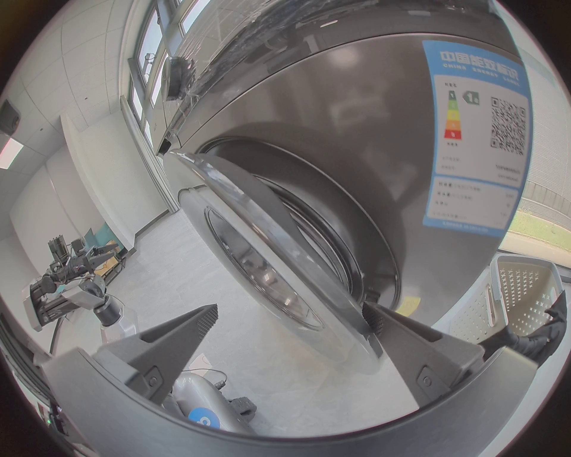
Question: Which would the camera see as farther away: the surface at x=214, y=336 or the surface at x=181, y=139?
1. the surface at x=181, y=139 2. the surface at x=214, y=336
Answer: 2.

Question: Which would the camera see as farther away: the surface at x=196, y=112 or the surface at x=390, y=220?
1. the surface at x=196, y=112 2. the surface at x=390, y=220
Answer: 1.

Question: Which would the camera see as farther away: the surface at x=217, y=142 or the surface at x=256, y=328?
1. the surface at x=217, y=142 2. the surface at x=256, y=328
Answer: 2.

Question: Distance from the surface at x=256, y=328 to the surface at x=185, y=309?
1. 1.302 m 2. 2.000 m 3. 0.551 m 4. 0.847 m
Answer: 3.

Question: I'd like the distance from the camera to the surface at x=185, y=309.
1. 1.306 m 2. 2.069 m 3. 0.825 m
Answer: 3.

